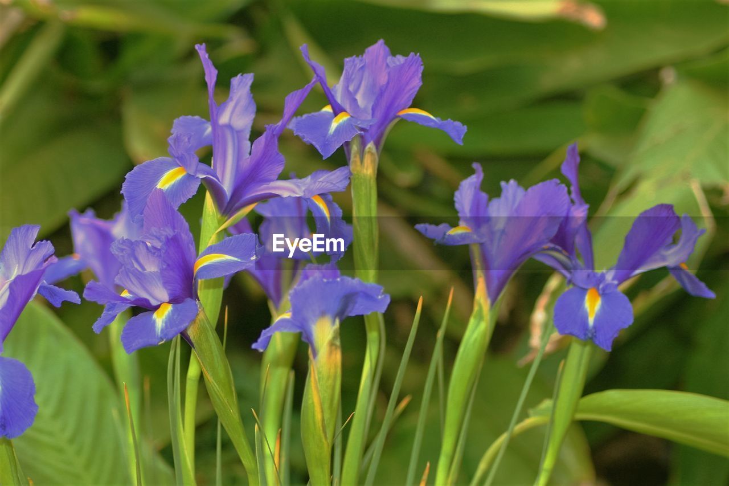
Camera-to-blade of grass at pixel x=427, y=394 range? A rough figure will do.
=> about 428 millimeters
